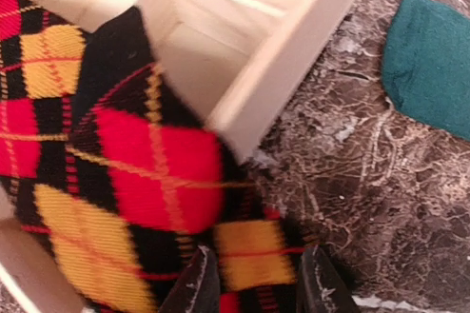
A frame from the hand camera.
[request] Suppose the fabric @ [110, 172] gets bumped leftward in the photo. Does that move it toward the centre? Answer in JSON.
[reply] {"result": "no"}
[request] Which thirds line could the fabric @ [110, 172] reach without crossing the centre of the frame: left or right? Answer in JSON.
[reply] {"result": "left"}
